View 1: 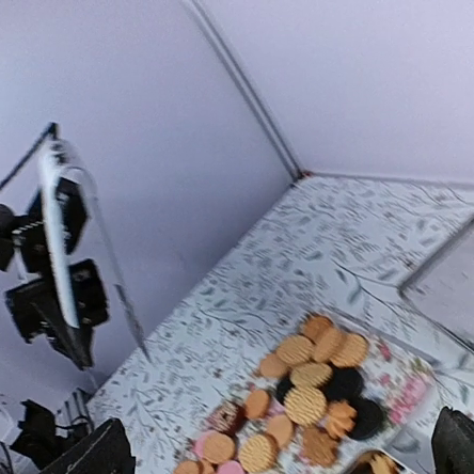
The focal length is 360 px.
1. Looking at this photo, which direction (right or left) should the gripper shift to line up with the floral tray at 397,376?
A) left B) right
B)
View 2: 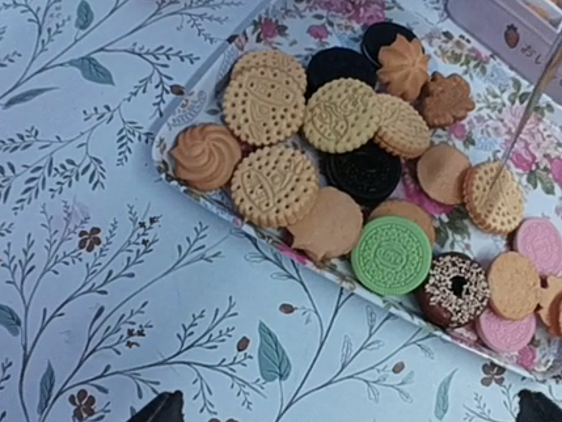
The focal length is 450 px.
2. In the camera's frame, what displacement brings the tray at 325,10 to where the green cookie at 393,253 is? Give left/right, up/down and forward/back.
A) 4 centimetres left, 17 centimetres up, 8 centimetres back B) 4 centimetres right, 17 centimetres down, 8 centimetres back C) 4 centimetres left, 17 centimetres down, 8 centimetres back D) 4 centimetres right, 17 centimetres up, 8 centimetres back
B)
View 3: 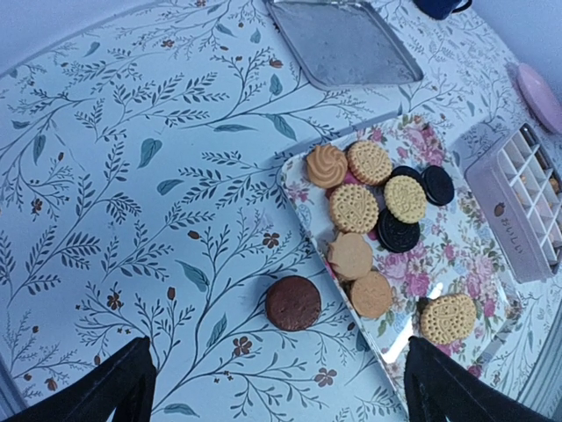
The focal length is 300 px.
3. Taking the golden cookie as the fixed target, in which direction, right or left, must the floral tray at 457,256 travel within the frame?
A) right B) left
B)
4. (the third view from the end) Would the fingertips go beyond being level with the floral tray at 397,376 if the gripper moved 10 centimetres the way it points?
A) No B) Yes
A)
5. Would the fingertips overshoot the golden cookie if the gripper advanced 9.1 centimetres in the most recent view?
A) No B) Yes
A)
